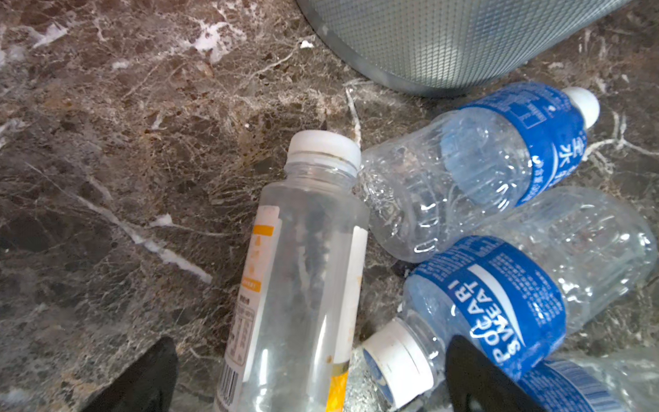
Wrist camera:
how about the yellow-white labelled bottle seen at (x=296, y=293), is it farther than 30 cm from the camera
No
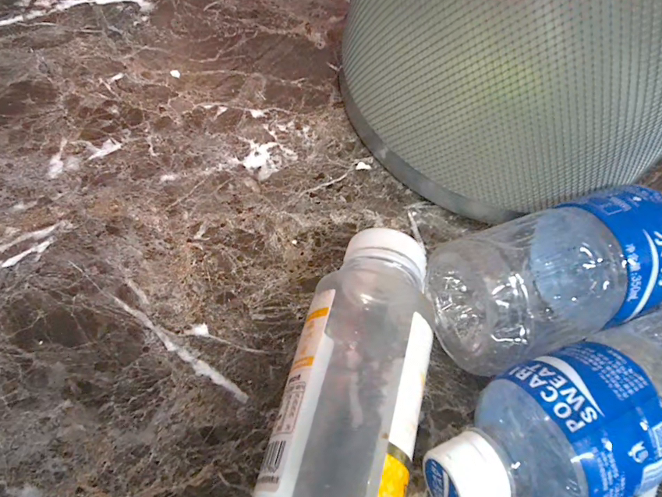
how about the yellow-labelled bottle seen at (x=336, y=423), is it farther than 10 cm from the camera
Yes
